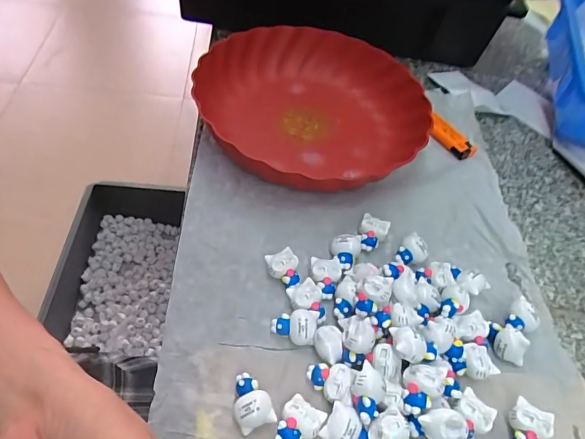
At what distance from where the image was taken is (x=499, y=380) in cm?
33.7

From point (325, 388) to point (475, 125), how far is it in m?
0.39

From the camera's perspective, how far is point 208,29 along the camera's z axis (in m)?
1.68

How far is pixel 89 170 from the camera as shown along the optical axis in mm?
1547

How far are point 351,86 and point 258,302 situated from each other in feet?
1.05

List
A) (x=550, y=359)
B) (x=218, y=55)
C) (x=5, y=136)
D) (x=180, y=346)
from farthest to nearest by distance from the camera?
(x=5, y=136), (x=218, y=55), (x=550, y=359), (x=180, y=346)

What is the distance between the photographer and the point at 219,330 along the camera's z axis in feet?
1.08

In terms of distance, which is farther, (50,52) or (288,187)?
(50,52)

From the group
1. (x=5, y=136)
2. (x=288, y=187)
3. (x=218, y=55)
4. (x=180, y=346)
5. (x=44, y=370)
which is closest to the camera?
(x=44, y=370)

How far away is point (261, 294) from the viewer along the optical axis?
0.36 meters

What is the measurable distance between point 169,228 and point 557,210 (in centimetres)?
96.9

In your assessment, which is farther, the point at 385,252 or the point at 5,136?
the point at 5,136

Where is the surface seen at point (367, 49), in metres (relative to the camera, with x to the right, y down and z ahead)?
(0.091, -0.207, 0.545)

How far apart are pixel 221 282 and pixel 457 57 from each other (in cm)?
49.6

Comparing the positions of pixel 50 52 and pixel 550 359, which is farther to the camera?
pixel 50 52

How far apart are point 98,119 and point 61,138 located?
152 mm

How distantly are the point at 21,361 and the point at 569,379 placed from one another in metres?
0.38

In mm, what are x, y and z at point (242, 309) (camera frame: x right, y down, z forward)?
(-40, 71, 345)

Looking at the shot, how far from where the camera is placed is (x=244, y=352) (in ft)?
1.06

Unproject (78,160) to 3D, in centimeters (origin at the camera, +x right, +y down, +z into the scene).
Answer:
(-78.1, -21.4, 154.4)

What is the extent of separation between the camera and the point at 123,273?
110.5cm

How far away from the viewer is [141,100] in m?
1.58

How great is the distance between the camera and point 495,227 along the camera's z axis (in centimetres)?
43.9
